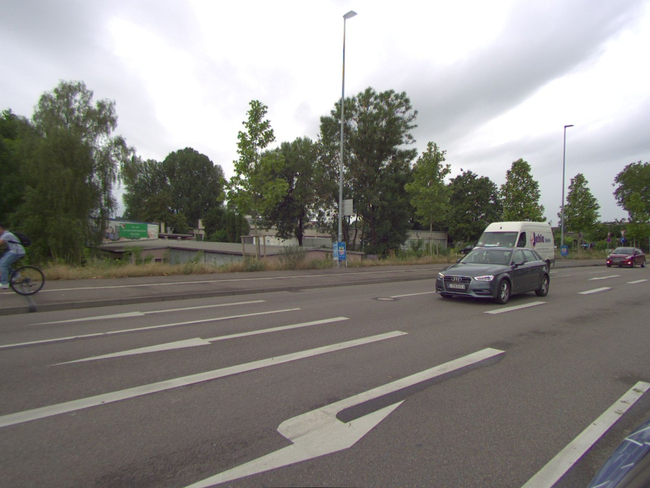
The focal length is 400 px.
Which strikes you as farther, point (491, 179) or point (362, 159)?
point (491, 179)

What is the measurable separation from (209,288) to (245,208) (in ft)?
23.5

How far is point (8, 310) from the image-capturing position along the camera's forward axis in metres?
8.02

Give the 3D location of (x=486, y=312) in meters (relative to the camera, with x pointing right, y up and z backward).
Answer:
(3.48, -1.41, -8.78)

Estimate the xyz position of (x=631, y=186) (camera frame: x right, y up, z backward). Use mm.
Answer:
(47435, 8554, -63699)

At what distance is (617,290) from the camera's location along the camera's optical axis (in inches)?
528

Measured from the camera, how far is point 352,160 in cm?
3929

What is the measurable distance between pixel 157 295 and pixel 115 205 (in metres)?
32.7

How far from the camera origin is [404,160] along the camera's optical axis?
4441 cm

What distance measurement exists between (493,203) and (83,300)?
80.6m

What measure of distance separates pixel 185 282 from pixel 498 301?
355 inches

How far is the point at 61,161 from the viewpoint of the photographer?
109ft

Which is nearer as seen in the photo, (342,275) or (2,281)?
(2,281)

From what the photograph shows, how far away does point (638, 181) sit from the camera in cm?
6248

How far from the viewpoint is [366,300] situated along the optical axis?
10.5m

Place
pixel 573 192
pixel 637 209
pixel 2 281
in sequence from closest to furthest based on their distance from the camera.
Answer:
pixel 2 281 < pixel 573 192 < pixel 637 209

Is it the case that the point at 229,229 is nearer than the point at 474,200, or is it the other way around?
the point at 229,229

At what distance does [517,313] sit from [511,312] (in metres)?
0.11

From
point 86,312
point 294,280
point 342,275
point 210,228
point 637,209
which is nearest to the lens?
point 86,312

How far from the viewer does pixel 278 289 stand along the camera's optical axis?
1244cm

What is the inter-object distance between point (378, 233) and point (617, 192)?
168 feet

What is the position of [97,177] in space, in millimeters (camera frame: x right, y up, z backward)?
(-20439, 5715, -35633)

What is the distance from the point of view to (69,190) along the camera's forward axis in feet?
104
